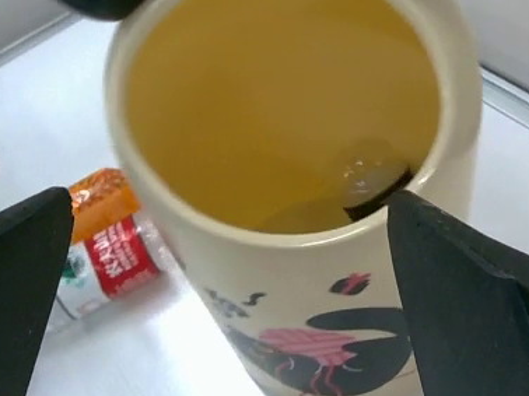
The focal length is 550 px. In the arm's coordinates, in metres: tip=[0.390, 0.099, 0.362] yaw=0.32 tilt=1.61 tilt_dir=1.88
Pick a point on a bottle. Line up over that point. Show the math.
Bottle: at (126, 253)
Going straight down, the gripper lands: below the picture
Error right in the picture: about -0.161 m
Error up in the picture: about 0.166 m
Picture right, in the arm's axes = (cos(yaw), sin(yaw)) = (cos(0.32), sin(0.32)) = (0.949, 0.315)
Picture up, in the arm's axes = (-sin(yaw), cos(yaw)) = (-0.315, 0.949)
Move = error right * picture right + error up * picture up = -0.161 * (0.949, 0.315) + 0.166 * (-0.315, 0.949) = (-0.205, 0.107) m
Goal = tip + move = (0.390, 0.099) + (-0.205, 0.107) = (0.185, 0.206) m
Length of the move = sqrt((-0.205)^2 + 0.107^2) = 0.231 m
Lined up before moving (within 0.02 m)? 0.231 >= 0.02, so no
